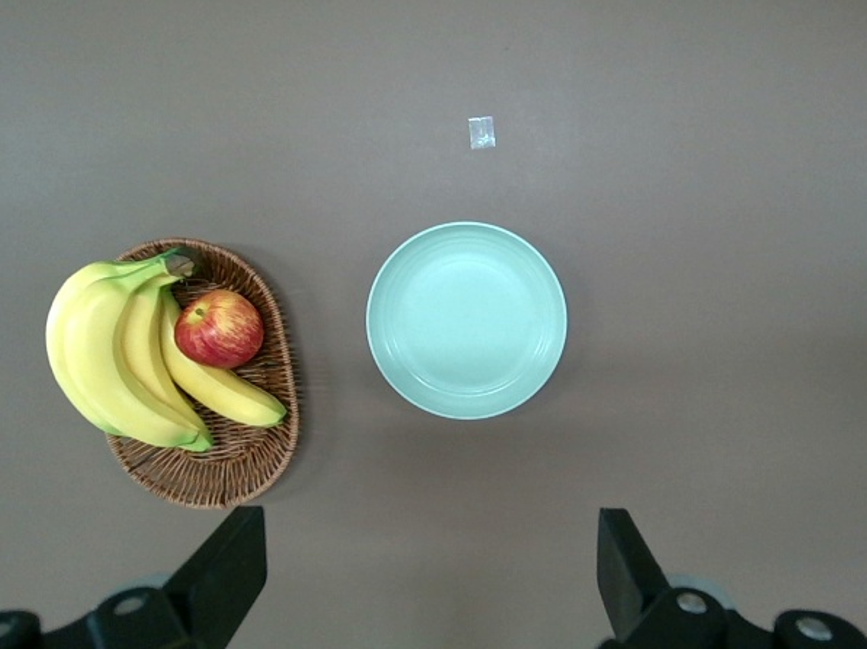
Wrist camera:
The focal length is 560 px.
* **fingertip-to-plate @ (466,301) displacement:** right by 0 inches / up by 1 inch / forward by 16 inches
